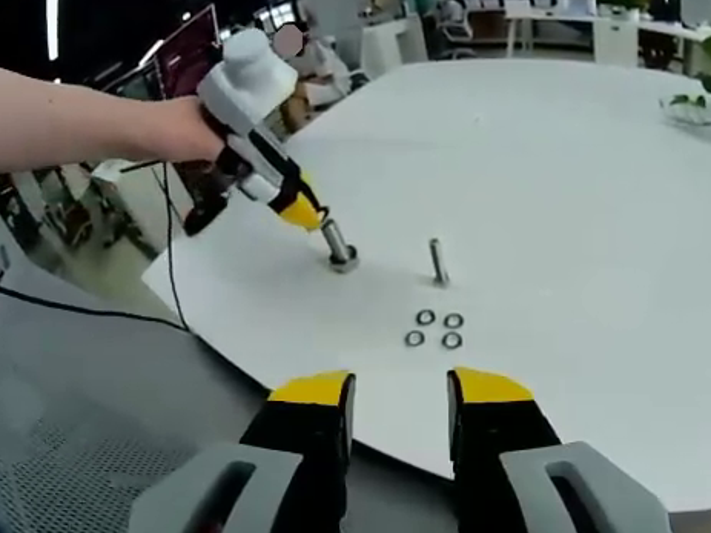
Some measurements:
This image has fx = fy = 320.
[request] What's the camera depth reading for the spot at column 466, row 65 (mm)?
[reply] around 936 millimetres
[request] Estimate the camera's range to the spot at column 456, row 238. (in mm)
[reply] around 377 millimetres
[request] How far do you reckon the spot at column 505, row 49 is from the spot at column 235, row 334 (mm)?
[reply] around 5040 millimetres
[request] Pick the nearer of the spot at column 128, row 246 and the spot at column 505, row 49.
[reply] the spot at column 128, row 246
